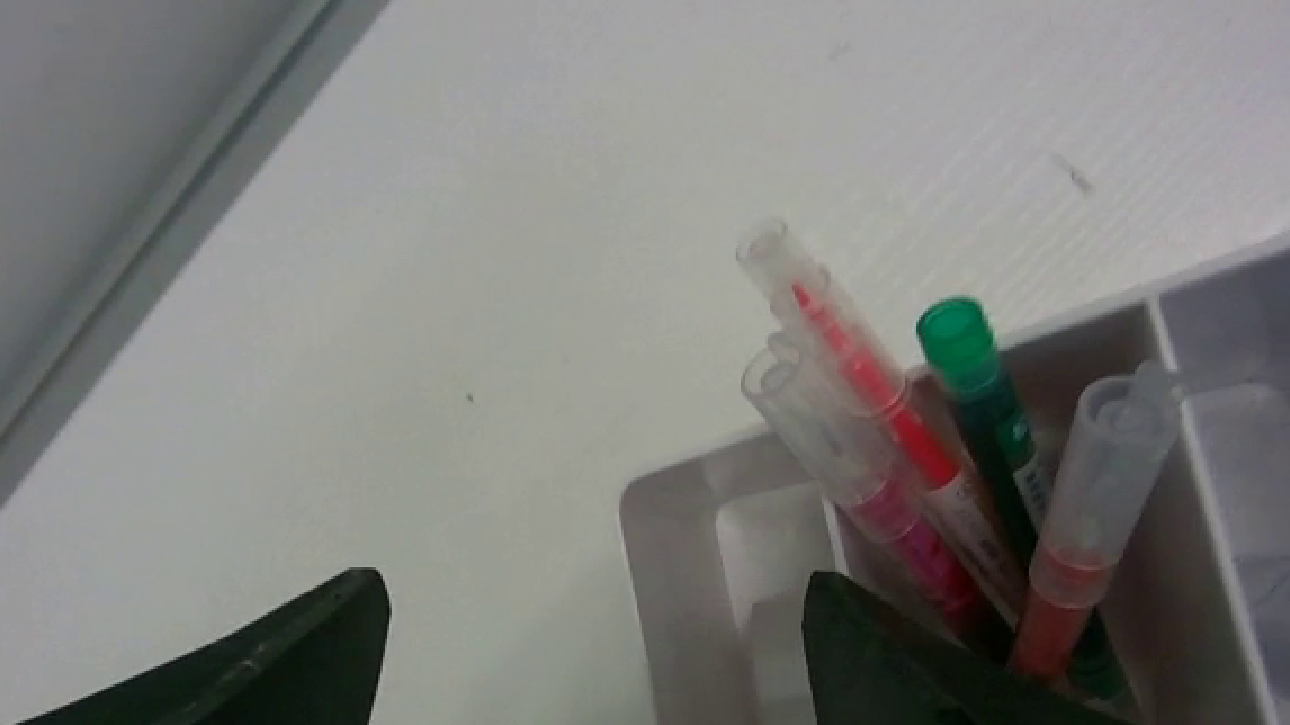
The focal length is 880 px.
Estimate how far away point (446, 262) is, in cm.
28.5
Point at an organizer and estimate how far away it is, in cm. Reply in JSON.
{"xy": [1221, 622], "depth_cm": 11.3}
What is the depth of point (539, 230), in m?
0.273
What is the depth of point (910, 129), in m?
0.233
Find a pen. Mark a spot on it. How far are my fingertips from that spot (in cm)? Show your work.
Where the fingertips would meet: pixel (590, 586), depth ≈ 14.9 cm
Pen: pixel (836, 444), depth ≈ 13.6 cm
Forward = object depth - fingertip depth = 13.6 - 14.9 = -1.3 cm
Right of the fingertips ≈ 3.8 cm
Down from the fingertips ≈ -2.3 cm
Straight-line distance = √(forward² + right² + down²) = √((-1.3)² + 3.8² + (-2.3)²) = 4.6 cm
